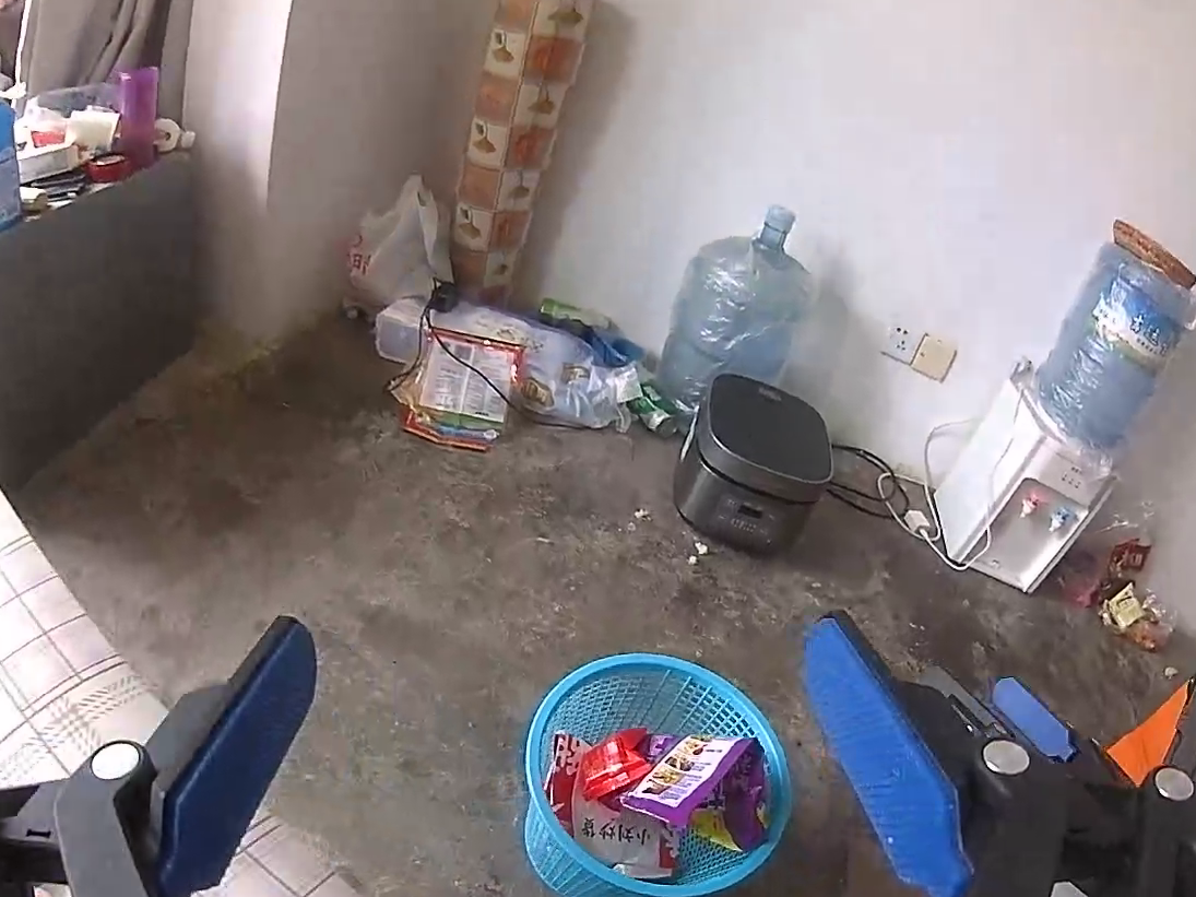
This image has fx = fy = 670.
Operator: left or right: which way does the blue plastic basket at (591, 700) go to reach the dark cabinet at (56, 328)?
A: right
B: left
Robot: B
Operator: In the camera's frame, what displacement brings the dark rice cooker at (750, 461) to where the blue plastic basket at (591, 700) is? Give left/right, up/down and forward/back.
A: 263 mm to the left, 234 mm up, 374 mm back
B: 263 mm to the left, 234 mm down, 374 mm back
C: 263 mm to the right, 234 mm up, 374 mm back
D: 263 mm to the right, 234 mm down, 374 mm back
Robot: B
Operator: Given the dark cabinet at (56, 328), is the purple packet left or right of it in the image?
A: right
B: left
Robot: A
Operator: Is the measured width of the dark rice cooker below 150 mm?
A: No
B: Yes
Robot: A
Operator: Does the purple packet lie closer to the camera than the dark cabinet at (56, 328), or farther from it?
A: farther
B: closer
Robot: B
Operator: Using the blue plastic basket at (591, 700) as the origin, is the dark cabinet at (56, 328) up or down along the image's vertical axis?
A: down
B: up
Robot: B
